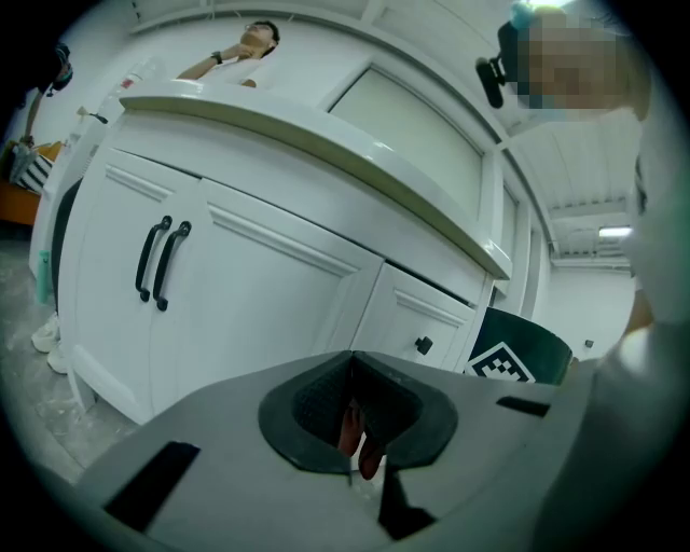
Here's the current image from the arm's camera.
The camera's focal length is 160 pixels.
Query: Give a pixel on the double doors, and its distance along the optical axis in millimeters.
Result: x=226, y=290, 179 mm
Query: what depth is the surface at x=228, y=341 at
Result: approx. 181 mm
Query: Find the distance between the surface at x=371, y=278 and the camera.
Result: approx. 235 mm
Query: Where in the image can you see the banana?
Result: I can't find the banana in this picture.
